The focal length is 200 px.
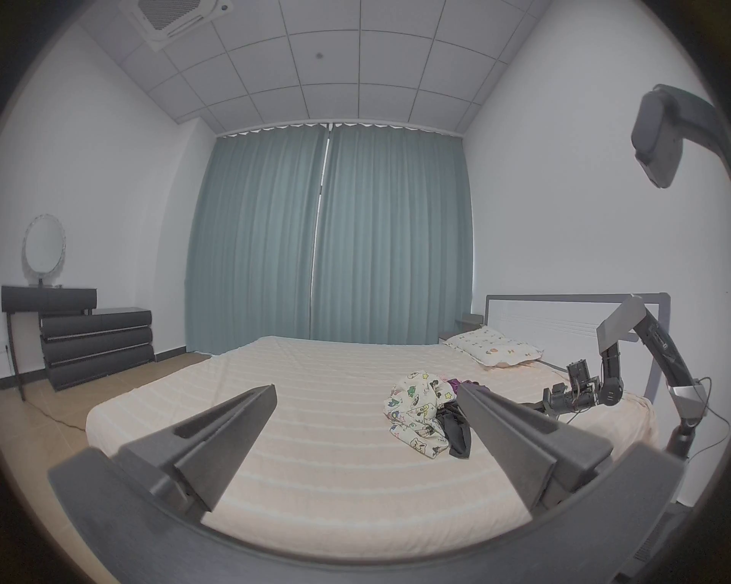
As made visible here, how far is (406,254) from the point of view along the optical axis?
1.968 meters

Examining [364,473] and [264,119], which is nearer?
[364,473]

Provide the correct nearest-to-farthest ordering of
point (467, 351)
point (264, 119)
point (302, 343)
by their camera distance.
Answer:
1. point (467, 351)
2. point (302, 343)
3. point (264, 119)

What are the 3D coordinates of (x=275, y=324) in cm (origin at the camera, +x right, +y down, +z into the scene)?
(-91.7, 33.4, 193.3)

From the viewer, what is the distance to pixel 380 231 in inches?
77.25

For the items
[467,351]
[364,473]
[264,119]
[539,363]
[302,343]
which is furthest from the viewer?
[264,119]

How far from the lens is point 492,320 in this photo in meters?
1.552

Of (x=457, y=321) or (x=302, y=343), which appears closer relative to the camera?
(x=302, y=343)

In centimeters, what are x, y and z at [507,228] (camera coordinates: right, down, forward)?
(120.9, -53.3, 140.0)

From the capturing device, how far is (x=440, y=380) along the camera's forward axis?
24.72 inches

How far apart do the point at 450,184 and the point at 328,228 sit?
58.23 inches

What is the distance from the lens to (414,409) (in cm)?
54.9

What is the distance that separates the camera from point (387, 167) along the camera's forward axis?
1972 mm

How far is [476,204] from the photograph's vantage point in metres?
1.871

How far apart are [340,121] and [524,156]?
2.034 meters

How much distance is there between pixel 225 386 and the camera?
25.68 inches

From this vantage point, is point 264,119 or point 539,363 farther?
point 264,119

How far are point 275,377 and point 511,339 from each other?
1.567 m

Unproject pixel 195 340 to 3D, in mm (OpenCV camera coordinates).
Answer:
(-2038, 594, 1911)

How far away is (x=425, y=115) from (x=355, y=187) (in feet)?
4.079

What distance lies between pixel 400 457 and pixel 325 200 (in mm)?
2129

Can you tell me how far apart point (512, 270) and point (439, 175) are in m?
1.370

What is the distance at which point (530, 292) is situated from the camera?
3.718ft
